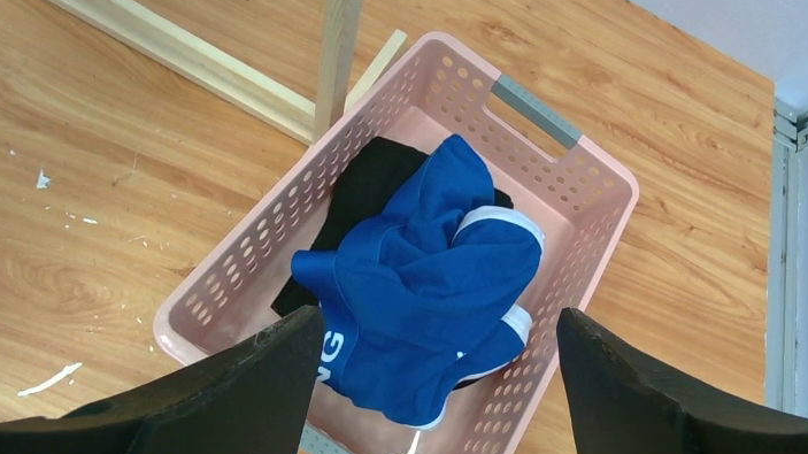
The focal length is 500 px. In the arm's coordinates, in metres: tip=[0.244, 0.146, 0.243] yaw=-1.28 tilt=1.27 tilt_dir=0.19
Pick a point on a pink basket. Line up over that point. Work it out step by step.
Pink basket: at (574, 190)
Where the gripper would land: (370, 387)
Offset right in the picture ≈ 0.168 m
Offset up in the picture ≈ 0.177 m
Picture right, in the arm's axes = (cos(yaw), sin(yaw)) = (cos(-1.28), sin(-1.28)) = (0.287, -0.958)
Picture up, in the arm's axes = (-sin(yaw), cos(yaw)) = (0.958, 0.287)
Move = offset right * picture right + offset up * picture up = 0.168 * (0.287, -0.958) + 0.177 * (0.958, 0.287) = (0.218, -0.110) m
New position = tip + move = (0.244, 0.146) + (0.218, -0.110) = (0.462, 0.036) m
Length of the move = sqrt(0.218^2 + (-0.110)^2) = 0.244 m
Already lined up (within 0.02 m)? 0.244 >= 0.02, so no
